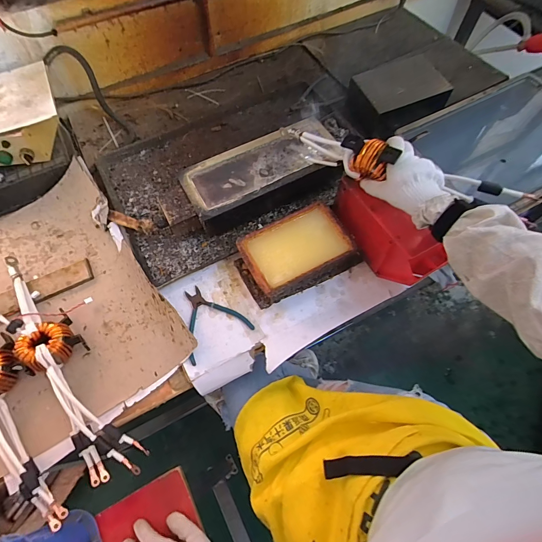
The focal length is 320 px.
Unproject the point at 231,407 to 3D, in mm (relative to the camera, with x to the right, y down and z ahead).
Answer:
(-79, 276, 657)

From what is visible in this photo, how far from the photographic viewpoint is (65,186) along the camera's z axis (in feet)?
2.48

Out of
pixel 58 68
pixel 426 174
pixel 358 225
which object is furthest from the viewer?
pixel 58 68

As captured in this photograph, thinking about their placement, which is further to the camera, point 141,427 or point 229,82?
point 141,427

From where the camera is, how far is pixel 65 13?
2.375 feet

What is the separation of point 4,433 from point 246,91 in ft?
3.18

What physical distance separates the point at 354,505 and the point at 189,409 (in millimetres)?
909

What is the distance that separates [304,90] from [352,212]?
455 mm

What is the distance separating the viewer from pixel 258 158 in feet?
2.26

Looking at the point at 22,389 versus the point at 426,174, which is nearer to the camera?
the point at 426,174

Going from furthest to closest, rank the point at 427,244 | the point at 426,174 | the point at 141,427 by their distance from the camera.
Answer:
the point at 141,427 > the point at 427,244 > the point at 426,174

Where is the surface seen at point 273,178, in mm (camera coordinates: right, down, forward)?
(4, -191, 665)

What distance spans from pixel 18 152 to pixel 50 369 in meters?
0.49

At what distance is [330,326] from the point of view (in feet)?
2.00

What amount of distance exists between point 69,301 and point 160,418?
0.69 meters

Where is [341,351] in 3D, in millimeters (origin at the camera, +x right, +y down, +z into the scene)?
(305, 350, 1423)

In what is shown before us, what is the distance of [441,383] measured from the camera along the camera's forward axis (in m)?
1.41

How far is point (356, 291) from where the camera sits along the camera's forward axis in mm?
648

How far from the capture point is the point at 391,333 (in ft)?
4.97

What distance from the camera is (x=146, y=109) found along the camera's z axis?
2.960 ft

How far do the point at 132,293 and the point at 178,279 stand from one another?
0.10 m

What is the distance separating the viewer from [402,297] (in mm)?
1585

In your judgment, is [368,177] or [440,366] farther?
[440,366]
